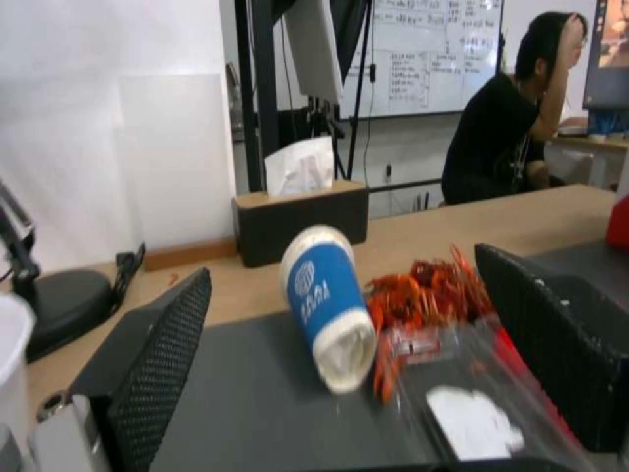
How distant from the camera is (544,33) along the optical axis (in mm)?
1482

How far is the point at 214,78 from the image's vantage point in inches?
19.70

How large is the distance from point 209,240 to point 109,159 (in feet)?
0.62

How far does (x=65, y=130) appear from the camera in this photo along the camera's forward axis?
0.50 m

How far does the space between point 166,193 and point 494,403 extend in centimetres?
50.1

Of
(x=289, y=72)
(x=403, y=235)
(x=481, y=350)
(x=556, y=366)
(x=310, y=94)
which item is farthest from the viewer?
(x=289, y=72)

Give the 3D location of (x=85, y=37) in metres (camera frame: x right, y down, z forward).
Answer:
(-0.348, -0.231, 0.480)

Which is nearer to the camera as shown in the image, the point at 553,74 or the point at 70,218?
the point at 70,218

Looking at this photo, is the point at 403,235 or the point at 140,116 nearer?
the point at 140,116

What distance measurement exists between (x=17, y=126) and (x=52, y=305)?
244mm

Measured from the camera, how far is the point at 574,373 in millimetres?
75

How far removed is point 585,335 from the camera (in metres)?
0.07

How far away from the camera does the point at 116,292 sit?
0.45m

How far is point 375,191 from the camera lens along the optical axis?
2.90 meters

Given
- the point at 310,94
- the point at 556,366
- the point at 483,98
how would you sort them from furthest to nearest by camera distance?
the point at 483,98, the point at 310,94, the point at 556,366

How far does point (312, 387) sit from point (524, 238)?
0.48m

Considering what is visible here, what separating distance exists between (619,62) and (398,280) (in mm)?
1465

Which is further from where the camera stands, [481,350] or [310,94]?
[310,94]

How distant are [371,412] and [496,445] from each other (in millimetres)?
94

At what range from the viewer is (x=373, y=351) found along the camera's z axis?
0.28 metres

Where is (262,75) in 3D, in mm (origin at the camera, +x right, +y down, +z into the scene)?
(-111, -268, 694)

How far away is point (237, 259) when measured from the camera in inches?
21.61

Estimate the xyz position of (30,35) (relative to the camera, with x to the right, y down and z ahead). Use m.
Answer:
(-0.416, -0.224, 0.463)
